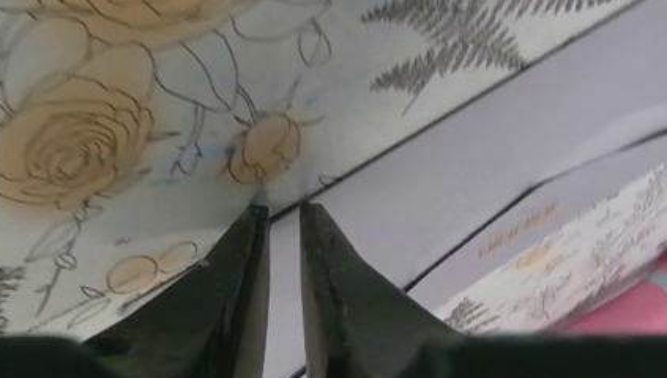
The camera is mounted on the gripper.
Pixel <385, 123> is it farther from camera than pixel <156, 309>? Return a boolean.
true
Pixel <322, 188> is it farther from camera than pixel <232, 169>? Return a boolean.
true
Pixel <85, 318> is it farther from camera than pixel <78, 183>? Return a boolean.
true
How much distance separates the camera from pixel <65, 271>? No need to be exact. Say it as you would aloud.
thirteen centimetres
distance from pixel <385, 123> to pixel <85, 318>? No need to be exact. Say it as you would aloud.
eight centimetres
Tell me how far it is between pixel <65, 271> and pixel <156, 309>. No need to be exact. Say it as you would aloud.
five centimetres
